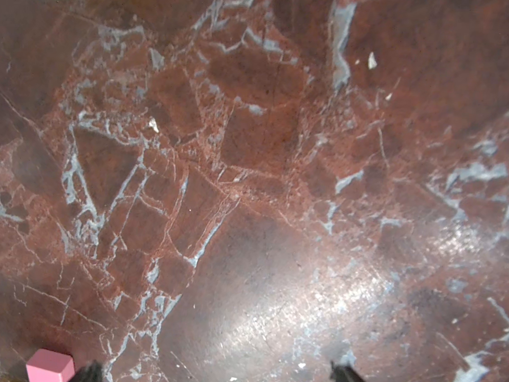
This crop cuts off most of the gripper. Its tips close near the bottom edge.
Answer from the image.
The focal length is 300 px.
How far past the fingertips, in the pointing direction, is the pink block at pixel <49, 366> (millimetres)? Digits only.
89
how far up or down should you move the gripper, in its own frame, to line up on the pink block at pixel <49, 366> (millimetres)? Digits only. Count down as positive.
115
